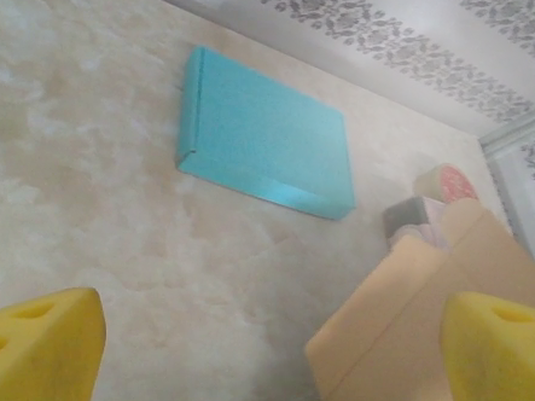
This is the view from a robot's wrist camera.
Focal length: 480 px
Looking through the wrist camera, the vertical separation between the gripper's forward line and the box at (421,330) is 19cm down.
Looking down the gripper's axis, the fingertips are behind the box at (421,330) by 17cm.
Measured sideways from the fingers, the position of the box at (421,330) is 11cm right.
